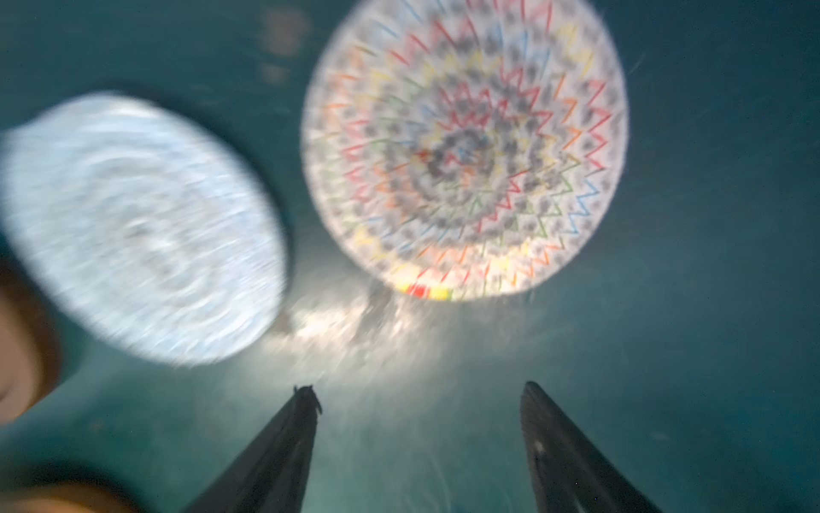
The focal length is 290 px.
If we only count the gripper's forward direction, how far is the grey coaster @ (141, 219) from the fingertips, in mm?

~44 mm

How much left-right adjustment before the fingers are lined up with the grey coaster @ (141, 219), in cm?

Left: 10.6 cm

